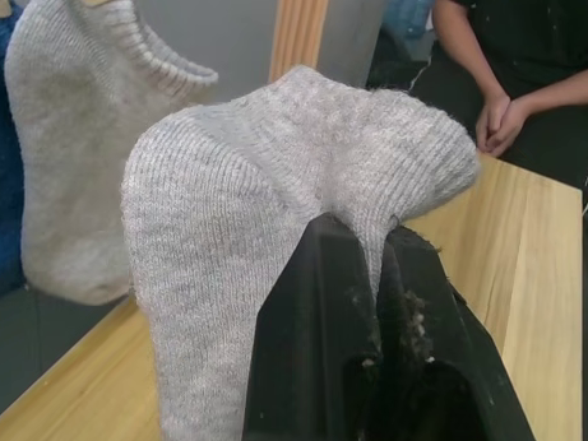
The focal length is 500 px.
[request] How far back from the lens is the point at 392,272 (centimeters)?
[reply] about 7.7cm
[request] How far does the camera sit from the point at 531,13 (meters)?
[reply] about 0.943m
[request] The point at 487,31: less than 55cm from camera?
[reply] no
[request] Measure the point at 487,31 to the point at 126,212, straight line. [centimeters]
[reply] about 106.7cm
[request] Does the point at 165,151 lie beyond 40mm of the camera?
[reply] yes
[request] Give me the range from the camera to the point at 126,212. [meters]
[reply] about 0.097m
